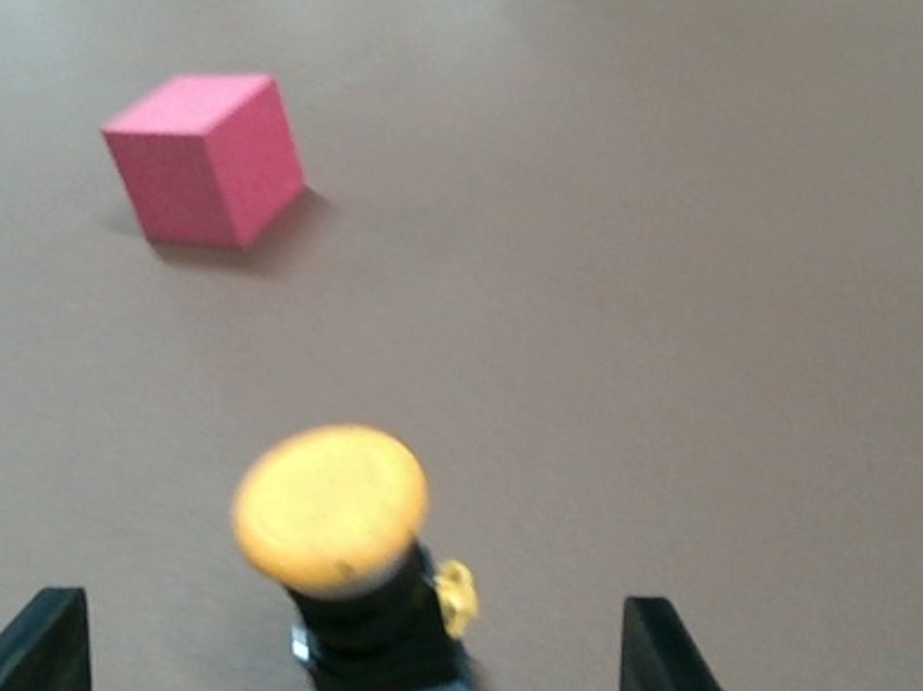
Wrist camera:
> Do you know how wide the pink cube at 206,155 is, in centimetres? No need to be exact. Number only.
8
